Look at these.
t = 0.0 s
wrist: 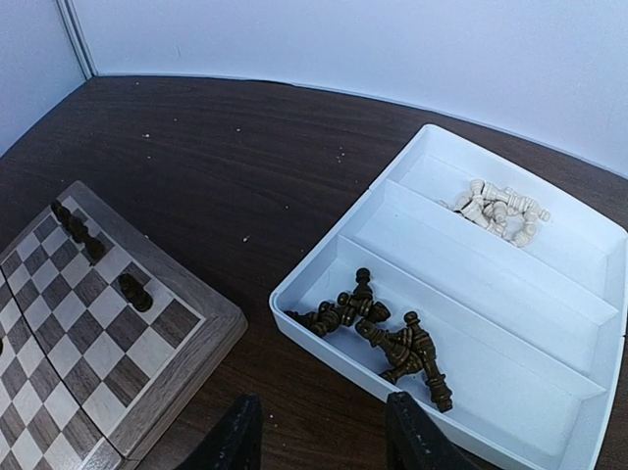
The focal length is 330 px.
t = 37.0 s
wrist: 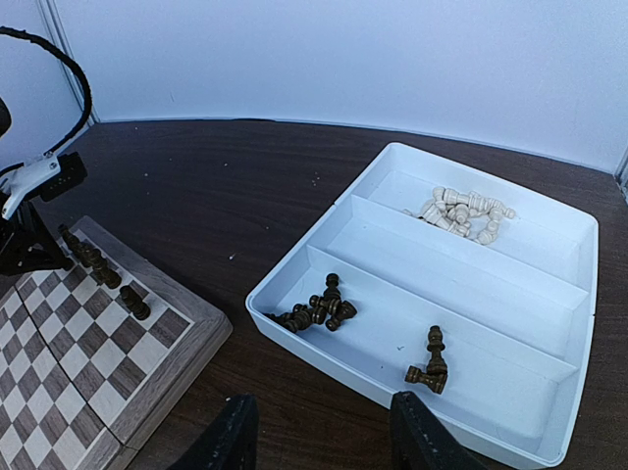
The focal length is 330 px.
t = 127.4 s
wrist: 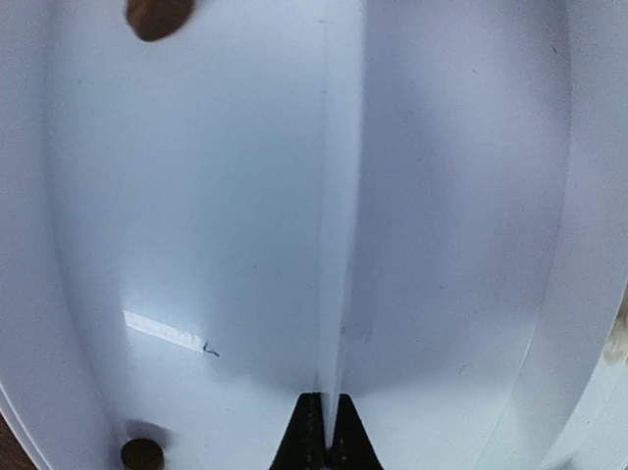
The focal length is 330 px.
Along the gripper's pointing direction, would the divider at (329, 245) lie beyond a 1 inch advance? no
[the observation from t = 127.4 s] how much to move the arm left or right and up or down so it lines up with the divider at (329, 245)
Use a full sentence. The lateral and vertical move bringing the gripper in line with the divider at (329, 245) is 0.0 inches right and 2.0 inches up.
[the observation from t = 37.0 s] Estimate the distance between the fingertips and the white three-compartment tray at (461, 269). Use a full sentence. The white three-compartment tray at (461, 269) lies roughly 9.9 inches from the fingertips.
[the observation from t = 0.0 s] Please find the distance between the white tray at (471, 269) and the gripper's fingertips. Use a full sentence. The separation between the fingertips and the white tray at (471, 269) measures 9.1 inches.
